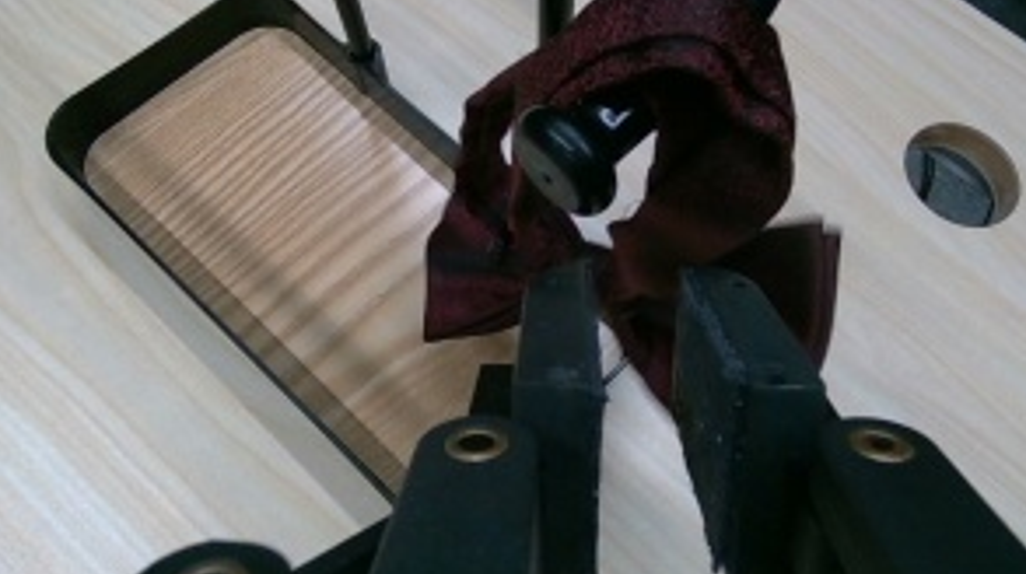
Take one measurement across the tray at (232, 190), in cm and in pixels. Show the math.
Actual size ≈ 10.3 cm
Opposite edges: (211, 316), (418, 112)
Size in pixels = √((418 - 211)² + (316 - 112)²) = 291 px
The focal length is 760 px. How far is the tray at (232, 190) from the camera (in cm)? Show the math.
Depth = focal length × actual size / size in pixels = 760 × 10.3 / 291 = 26.9 cm
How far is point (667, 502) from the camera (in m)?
0.253
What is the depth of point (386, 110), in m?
0.290
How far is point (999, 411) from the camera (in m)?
0.276
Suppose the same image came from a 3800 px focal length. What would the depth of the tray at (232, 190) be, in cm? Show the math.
Depth = focal length × actual size / size in pixels = 3800 × 10.3 / 291 = 134.5 cm
